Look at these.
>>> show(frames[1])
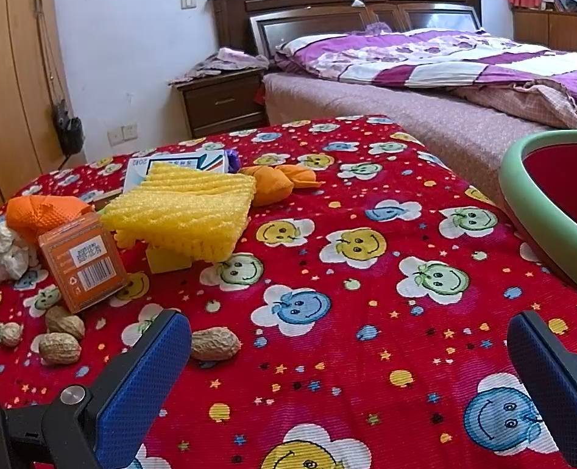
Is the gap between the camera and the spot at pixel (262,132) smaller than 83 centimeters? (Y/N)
Y
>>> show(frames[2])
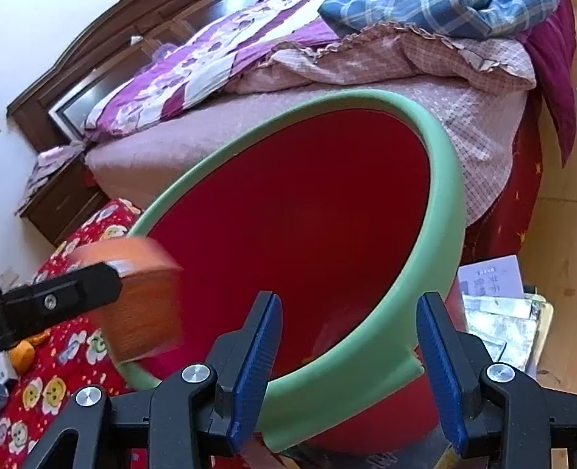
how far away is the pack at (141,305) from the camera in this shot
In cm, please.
Its depth is about 17 centimeters.
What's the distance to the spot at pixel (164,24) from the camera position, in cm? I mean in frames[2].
It's 210 centimeters away.
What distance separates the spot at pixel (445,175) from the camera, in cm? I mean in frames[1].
27 centimeters or so.
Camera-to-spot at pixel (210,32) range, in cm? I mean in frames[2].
Roughly 198 centimeters.
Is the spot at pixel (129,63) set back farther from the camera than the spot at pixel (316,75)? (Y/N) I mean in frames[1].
Y
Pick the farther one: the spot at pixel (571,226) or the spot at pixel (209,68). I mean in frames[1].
It would be the spot at pixel (209,68).
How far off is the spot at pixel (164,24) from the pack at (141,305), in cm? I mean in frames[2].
Around 250 centimeters, point to point.
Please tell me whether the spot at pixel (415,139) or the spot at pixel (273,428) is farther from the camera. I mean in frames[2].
Probably the spot at pixel (415,139).
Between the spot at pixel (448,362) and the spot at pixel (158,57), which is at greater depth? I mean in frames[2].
The spot at pixel (158,57) is further away.
